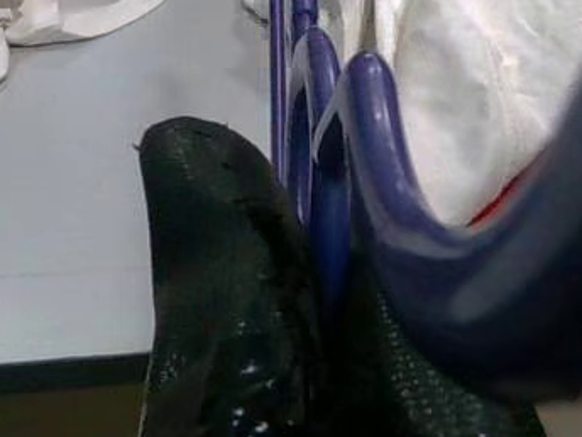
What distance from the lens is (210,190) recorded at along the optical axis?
7.4 centimetres

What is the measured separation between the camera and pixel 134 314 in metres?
0.26

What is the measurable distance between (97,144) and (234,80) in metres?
0.10

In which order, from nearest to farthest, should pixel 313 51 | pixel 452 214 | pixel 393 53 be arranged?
pixel 313 51
pixel 452 214
pixel 393 53

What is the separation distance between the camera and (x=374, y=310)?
6.8 centimetres

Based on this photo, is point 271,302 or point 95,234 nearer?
point 271,302

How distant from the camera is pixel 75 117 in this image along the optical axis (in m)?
0.36

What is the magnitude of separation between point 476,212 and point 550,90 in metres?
0.07

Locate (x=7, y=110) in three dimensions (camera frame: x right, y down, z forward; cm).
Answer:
(-15.4, -5.8, 35.7)

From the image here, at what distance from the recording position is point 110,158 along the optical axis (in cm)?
33.1

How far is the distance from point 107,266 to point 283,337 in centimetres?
22.5

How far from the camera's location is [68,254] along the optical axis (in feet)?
0.91

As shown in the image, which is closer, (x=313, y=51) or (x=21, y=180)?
(x=313, y=51)

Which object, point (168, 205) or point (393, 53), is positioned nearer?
point (168, 205)

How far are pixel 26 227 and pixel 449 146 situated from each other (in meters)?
0.18

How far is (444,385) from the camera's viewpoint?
6.7 centimetres

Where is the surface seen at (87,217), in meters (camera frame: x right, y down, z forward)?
(-0.090, 0.000, 0.296)

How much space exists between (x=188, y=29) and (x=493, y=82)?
250mm

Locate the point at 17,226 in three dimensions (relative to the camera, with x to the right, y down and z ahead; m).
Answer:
(-0.118, 0.003, 0.288)

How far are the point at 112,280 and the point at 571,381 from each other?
23.4cm

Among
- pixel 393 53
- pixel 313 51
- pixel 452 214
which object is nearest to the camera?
pixel 313 51

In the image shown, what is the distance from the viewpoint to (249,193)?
0.07 meters

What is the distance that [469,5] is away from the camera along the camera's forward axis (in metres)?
0.31
